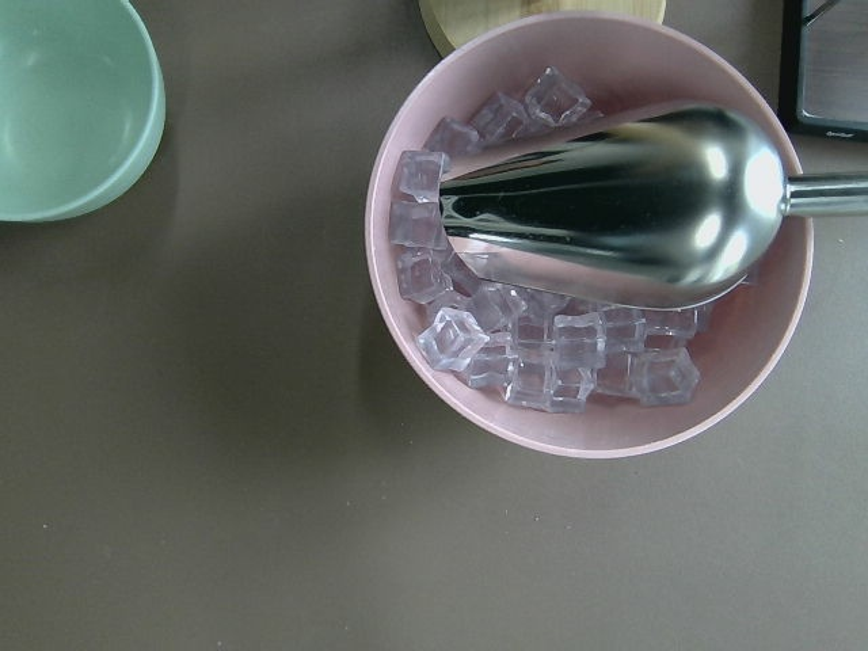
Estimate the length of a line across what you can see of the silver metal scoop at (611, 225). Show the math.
Real span ≈ 14.9 cm
Edges: (466, 263), (807, 176)
Span in the image = √((807 − 466)² + (263 − 176)²) = 352 px
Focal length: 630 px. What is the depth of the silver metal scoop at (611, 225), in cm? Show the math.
Depth = focal length × real span ÷ span in the image = 630 × 14.9 ÷ 352 = 26.7 cm
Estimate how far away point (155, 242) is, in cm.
35.8
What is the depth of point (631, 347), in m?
0.307
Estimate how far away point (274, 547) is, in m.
0.348
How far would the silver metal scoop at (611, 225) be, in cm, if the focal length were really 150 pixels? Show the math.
Depth = focal length × real span ÷ span in the image = 150 × 14.9 ÷ 352 = 6.3 cm
